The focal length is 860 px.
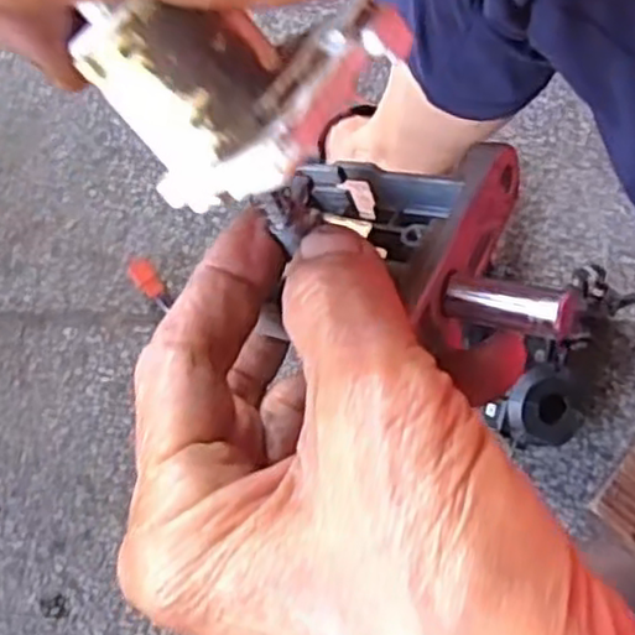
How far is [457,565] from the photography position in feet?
0.423

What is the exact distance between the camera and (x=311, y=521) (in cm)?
14.2

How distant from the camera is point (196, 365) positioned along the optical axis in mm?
174

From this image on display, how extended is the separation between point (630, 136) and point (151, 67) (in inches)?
10.46

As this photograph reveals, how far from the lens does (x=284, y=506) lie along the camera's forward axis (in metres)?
0.148

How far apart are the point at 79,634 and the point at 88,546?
59 mm

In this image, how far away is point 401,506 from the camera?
0.134 m

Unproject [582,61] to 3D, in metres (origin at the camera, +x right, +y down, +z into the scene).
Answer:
(0.103, -0.101, 0.342)

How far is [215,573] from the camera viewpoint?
5.75 inches

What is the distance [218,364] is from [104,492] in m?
0.484

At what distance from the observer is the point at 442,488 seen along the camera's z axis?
135 mm

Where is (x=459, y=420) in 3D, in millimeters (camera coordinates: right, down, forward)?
(22, 16, 141)

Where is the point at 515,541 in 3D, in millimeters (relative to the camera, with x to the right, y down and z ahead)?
(29, 33, 133)

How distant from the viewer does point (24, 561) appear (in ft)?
1.995

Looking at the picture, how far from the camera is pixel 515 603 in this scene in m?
0.127
